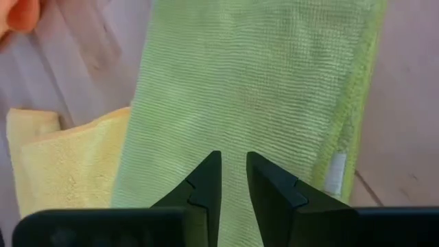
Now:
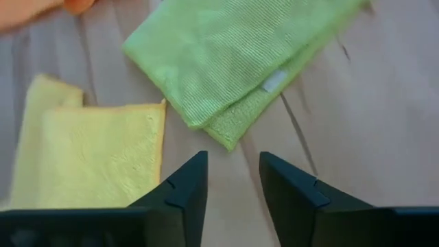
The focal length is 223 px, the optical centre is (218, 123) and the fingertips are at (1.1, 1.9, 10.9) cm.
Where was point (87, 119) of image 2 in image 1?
[66, 142]
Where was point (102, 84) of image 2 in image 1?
[72, 101]
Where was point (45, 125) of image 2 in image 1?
[28, 161]
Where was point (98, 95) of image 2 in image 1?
[72, 114]
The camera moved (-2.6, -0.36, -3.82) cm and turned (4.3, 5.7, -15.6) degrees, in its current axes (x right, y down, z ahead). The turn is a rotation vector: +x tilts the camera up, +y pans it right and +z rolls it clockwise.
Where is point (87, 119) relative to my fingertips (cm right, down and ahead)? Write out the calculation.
Match in image 1: (66, 142)
Lens distortion: small
Corrected for the turn = (66, 142) rotated by (-4.3, -5.7, 15.6) degrees = (29, 113)
Shift in x = 29 - 87 = -58 px
Pixels from centre = 29 - 218 = -189 px
Depth = (focal length · move right - pixels from centre · move ahead) / shift = (223 · (-2.6) - (-189) · (-3.82)) / (-58) = (-579.8 - 721.98) / (-58) = -1301.78 / (-58) = 22.4 cm
Right of the camera = (x - centre x) · depth / focal length = (87 - 218) · 22.4 / 223 = -13.2 cm
Down from the camera = (y - centre y) · depth / focal length = (119 - 123) · 22.4 / 223 = -0.4 cm
From the fingertips = (right, down, depth) - fingertips = (-13.2, -0.4, 22.4) - (1.1, 1.9, 10.9) = (-14.3, -2.3, 11.5) cm
Between the fingers? no
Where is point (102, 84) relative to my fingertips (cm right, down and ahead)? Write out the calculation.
Match in image 1: (72, 101)
Lens distortion: small
Corrected for the turn = (72, 101) rotated by (-4.3, -5.7, 15.6) degrees = (50, 73)
Shift in x = 50 - 102 = -52 px
Pixels from centre = 50 - 218 = -168 px
Depth = (focal length · move right - pixels from centre · move ahead) / shift = (223 · (-2.6) - (-168) · (-3.82)) / (-52) = (-579.8 - 641.76) / (-52) = -1221.56 / (-52) = 23.5 cm
Right of the camera = (x - centre x) · depth / focal length = (102 - 218) · 23.5 / 223 = -12.2 cm
Down from the camera = (y - centre y) · depth / focal length = (84 - 123) · 23.5 / 223 = -4.1 cm
From the fingertips = (right, down, depth) - fingertips = (-12.2, -4.1, 23.5) - (1.1, 1.9, 10.9) = (-13.3, -6.0, 12.6) cm
Between the fingers? no
